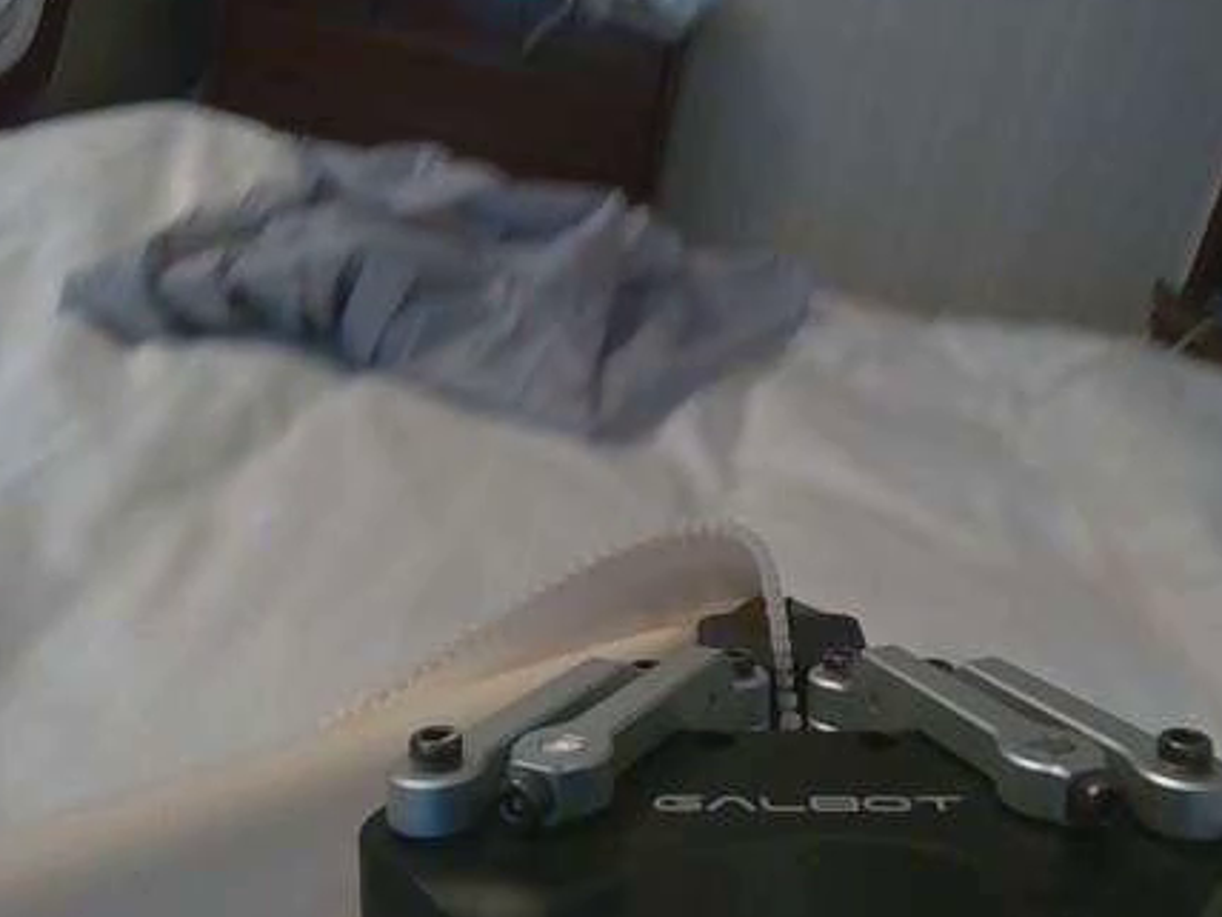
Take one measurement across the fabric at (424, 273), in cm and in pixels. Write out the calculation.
Actual size ≈ 54.8 cm
Endpoints: (177, 222), (778, 347)
Apparent size = √((778 - 177)² + (347 - 222)²) = 614 px
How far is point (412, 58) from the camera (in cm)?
270.9
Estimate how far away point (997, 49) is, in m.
3.10
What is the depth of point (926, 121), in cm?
317.7
